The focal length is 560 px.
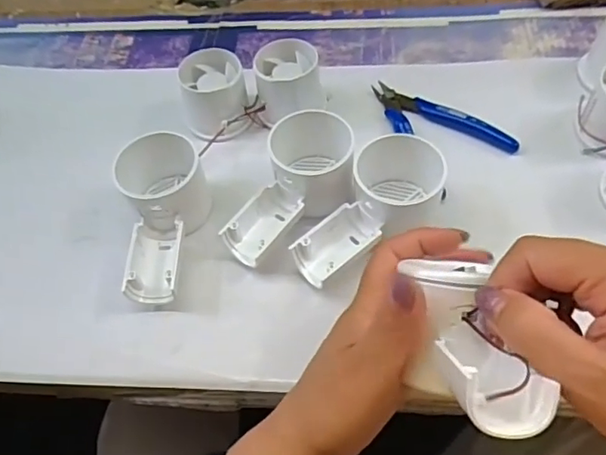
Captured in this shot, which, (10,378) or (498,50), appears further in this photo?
(498,50)

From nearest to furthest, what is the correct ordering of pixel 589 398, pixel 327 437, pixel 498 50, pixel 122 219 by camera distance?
pixel 589 398
pixel 327 437
pixel 122 219
pixel 498 50

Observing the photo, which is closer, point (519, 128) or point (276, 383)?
point (276, 383)

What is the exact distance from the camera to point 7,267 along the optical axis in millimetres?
415

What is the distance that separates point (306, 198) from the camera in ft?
1.260

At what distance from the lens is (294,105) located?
434 millimetres

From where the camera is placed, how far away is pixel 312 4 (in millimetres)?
551

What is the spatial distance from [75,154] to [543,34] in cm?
42.0

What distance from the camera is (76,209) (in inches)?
17.03

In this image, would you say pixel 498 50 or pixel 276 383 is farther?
pixel 498 50

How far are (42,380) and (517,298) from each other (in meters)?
0.295

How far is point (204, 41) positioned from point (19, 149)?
19.6cm

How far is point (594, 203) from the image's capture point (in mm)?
394

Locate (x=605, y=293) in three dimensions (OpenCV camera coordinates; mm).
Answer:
(115, 25, 214)

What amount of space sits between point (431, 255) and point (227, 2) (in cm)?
38.7

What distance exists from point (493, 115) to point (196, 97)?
237mm

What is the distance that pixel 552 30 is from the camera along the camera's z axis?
1.638 ft

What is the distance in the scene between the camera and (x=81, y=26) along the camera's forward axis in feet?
1.854

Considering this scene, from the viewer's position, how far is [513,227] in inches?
15.38

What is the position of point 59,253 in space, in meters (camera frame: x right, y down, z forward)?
(-0.182, 0.020, 0.414)

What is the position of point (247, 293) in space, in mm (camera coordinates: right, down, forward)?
(-38, 45, 382)

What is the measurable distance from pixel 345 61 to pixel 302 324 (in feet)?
0.846

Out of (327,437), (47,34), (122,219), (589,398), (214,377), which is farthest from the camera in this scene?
(47,34)
